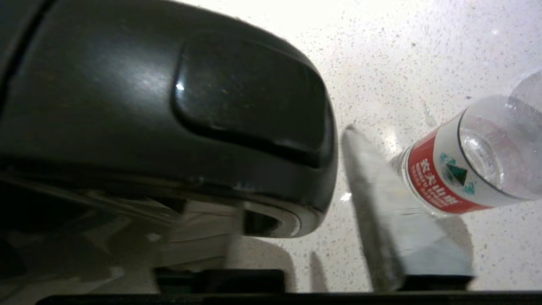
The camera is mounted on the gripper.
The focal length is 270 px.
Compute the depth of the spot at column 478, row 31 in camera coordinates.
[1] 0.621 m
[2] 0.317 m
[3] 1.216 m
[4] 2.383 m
2
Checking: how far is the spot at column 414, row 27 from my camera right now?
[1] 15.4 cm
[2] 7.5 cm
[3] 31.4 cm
3
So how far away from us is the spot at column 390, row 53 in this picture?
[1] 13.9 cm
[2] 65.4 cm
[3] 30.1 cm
3
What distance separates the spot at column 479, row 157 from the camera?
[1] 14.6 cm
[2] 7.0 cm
1
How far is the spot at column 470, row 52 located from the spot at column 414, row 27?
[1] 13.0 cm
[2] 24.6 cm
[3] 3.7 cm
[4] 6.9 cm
4
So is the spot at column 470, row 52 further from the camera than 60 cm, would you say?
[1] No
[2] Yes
1
